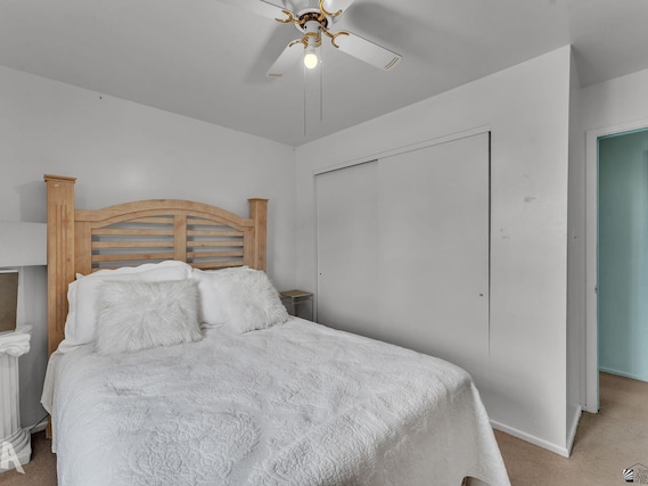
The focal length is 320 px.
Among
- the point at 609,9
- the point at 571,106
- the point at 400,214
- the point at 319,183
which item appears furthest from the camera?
the point at 319,183

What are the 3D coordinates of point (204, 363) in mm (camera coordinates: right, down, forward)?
(-621, 623, 1631)

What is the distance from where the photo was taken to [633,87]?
230cm

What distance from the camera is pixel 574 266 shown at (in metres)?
2.21

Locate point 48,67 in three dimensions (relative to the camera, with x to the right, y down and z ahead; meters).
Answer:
(-1.81, -1.15, 2.03)

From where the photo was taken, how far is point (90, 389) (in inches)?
51.1

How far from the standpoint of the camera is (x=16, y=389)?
179 cm

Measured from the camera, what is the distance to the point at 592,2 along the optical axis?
1.62 m

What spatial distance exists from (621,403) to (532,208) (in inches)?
74.8

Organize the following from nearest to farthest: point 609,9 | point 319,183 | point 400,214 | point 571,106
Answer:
point 609,9 → point 571,106 → point 400,214 → point 319,183

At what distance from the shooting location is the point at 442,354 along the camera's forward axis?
2.55 m

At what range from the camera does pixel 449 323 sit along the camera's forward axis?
250cm

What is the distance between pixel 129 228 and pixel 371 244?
2089 mm

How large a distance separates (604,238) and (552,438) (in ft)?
7.17

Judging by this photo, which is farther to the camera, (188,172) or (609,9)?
(188,172)

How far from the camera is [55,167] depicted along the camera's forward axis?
2191 millimetres

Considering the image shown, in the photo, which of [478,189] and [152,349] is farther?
[478,189]

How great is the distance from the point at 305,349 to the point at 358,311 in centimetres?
144

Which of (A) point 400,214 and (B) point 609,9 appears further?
(A) point 400,214

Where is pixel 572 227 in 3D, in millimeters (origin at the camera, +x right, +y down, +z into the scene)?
(1587, -103, 2131)

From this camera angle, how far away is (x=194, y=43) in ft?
6.05

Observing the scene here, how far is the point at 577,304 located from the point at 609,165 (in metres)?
1.73

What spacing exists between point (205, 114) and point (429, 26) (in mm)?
1951
